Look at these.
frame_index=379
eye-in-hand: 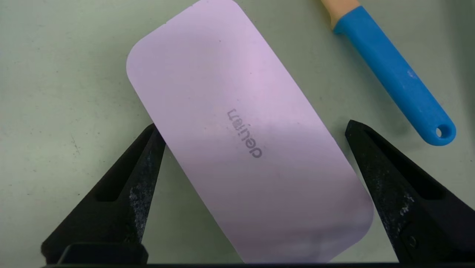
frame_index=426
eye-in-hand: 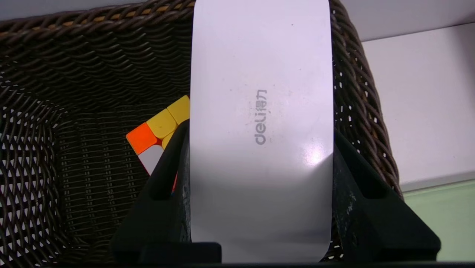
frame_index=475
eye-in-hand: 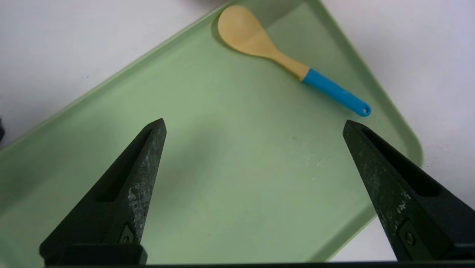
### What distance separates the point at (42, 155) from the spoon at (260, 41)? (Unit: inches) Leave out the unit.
9.3

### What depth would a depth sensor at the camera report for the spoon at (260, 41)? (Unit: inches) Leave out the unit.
9.8

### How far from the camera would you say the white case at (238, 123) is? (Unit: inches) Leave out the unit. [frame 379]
3.9

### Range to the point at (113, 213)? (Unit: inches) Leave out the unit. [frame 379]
2.8

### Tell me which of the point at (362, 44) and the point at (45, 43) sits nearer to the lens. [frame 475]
point at (45, 43)

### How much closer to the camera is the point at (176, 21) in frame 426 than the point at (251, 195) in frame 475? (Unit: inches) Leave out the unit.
3.1

